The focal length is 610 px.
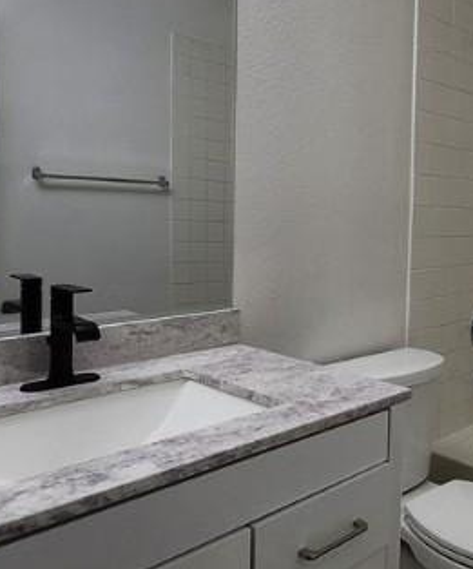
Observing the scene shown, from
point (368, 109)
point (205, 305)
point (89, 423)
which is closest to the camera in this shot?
point (89, 423)

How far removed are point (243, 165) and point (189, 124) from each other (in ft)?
0.55

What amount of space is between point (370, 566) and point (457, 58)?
1.63m

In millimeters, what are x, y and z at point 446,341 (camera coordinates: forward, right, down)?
(2082, 748, 198)

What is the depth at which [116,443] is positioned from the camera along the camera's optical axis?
3.91ft

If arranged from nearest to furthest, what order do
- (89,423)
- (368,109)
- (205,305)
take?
(89,423) → (205,305) → (368,109)

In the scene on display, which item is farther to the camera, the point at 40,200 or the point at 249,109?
the point at 249,109

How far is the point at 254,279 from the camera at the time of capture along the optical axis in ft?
5.09

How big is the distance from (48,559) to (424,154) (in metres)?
1.60

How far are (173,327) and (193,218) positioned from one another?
0.25m

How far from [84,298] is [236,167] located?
456 mm

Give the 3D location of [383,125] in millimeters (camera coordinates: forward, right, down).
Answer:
(1780, 450, -485)

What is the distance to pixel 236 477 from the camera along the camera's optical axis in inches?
34.9

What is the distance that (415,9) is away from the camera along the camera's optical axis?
1819 millimetres

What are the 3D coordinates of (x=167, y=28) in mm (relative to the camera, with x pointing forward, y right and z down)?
(1356, -141, -566)

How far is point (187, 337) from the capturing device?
1.43 m

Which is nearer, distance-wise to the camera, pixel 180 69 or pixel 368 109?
pixel 180 69

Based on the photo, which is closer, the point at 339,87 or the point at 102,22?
the point at 102,22

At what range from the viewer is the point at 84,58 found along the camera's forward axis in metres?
1.27

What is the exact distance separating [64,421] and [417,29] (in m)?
1.51

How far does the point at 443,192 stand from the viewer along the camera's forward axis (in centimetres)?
200

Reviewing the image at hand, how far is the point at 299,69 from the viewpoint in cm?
156

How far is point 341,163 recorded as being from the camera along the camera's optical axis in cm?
168
